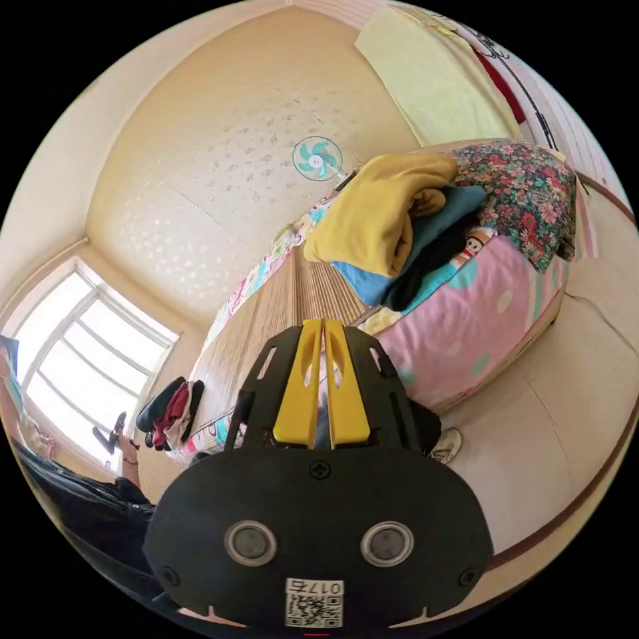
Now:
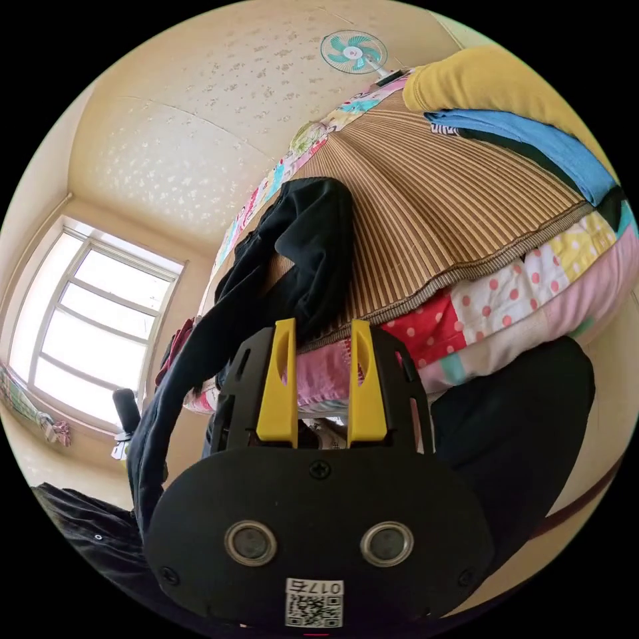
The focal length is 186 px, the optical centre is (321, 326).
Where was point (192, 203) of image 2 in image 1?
[191, 282]
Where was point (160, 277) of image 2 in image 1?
[157, 342]
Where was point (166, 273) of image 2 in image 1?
[162, 340]
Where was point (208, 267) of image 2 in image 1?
[200, 341]
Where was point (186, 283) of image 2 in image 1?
[179, 351]
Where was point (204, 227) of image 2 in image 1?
[199, 304]
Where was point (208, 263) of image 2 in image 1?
[200, 338]
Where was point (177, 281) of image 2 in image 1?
[171, 348]
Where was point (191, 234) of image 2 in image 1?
[188, 308]
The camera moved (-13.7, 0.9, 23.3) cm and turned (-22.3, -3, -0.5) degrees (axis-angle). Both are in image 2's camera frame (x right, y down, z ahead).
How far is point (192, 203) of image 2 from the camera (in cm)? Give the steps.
Match in image 1: (191, 282)
Lens distortion: too large to triangulate
Depth by eye ≈ 124.3 cm
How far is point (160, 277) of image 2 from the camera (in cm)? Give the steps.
Match in image 1: (157, 342)
Lens distortion: too large to triangulate
Depth by eye ≈ 156.0 cm
